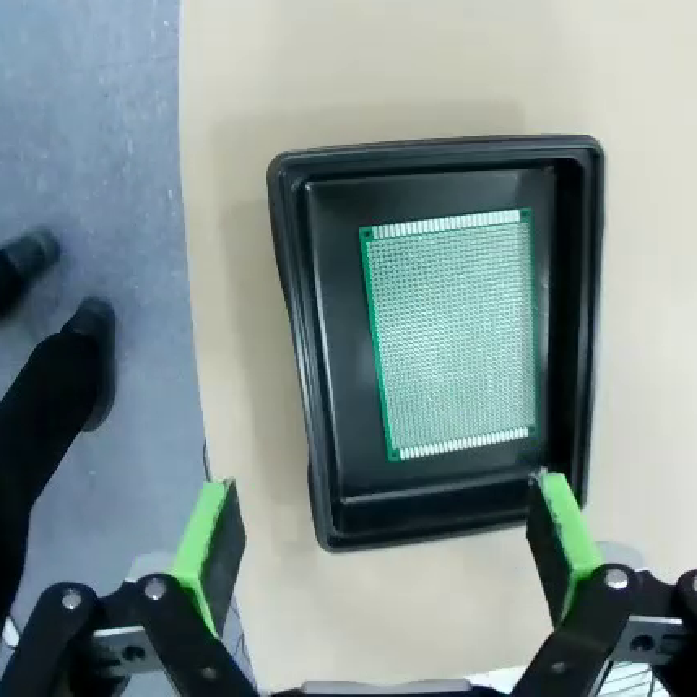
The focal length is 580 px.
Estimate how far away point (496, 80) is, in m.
0.245
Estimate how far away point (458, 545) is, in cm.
31.7
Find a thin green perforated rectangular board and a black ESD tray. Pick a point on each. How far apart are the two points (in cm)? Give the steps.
Thin green perforated rectangular board: pixel (447, 281), depth ≈ 26.6 cm
Black ESD tray: pixel (372, 501), depth ≈ 29.0 cm
Offset in the image plane ≈ 11.6 cm
Depth offset = 29.0 − 26.6 = 2.4 cm
Distance = √(offset in the image plane² + depth offset²) = √(11.6² + 2.4²) = 11.8 cm
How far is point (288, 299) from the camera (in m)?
0.228
